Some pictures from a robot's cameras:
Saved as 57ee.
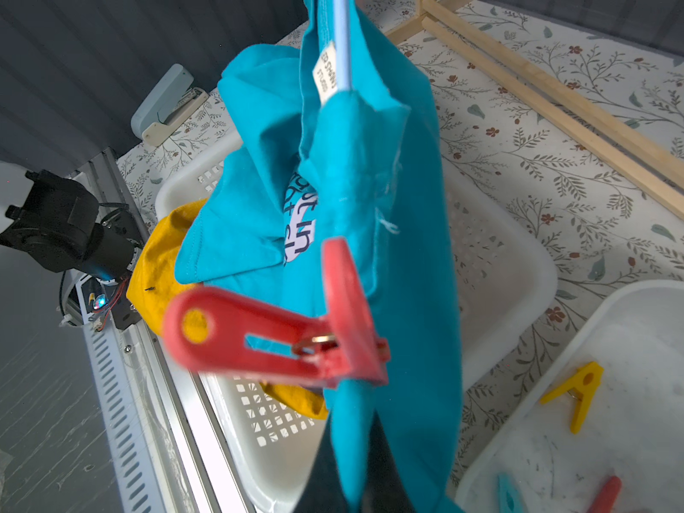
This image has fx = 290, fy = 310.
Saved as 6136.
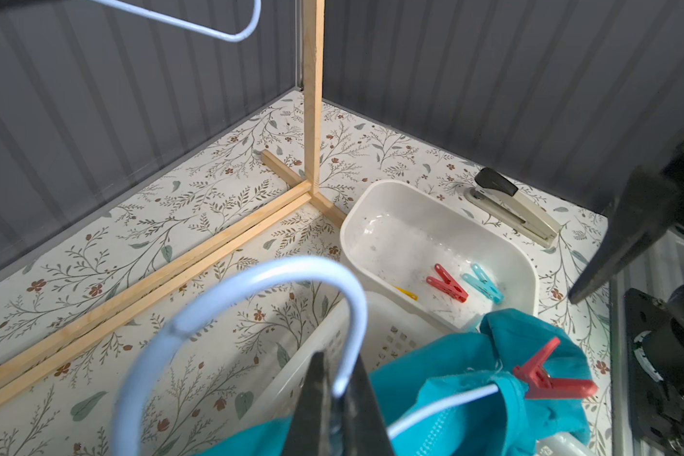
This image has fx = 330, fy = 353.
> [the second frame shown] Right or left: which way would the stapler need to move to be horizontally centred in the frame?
left
